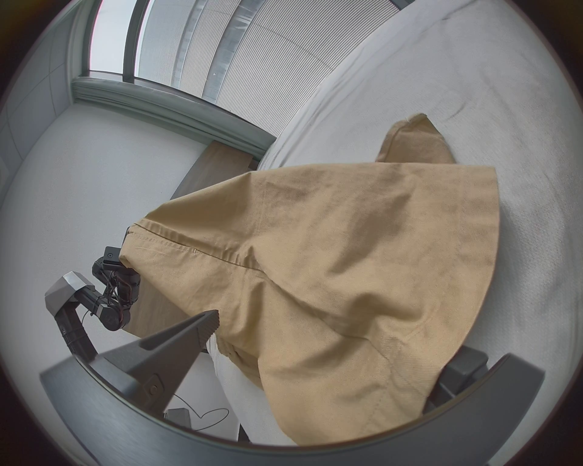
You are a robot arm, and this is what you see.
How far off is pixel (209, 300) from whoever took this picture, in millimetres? 151
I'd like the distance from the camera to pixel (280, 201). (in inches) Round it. 7
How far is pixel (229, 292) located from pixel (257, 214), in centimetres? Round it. 9
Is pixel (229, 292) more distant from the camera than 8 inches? no
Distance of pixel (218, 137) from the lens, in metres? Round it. 1.12
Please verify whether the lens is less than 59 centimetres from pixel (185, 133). no
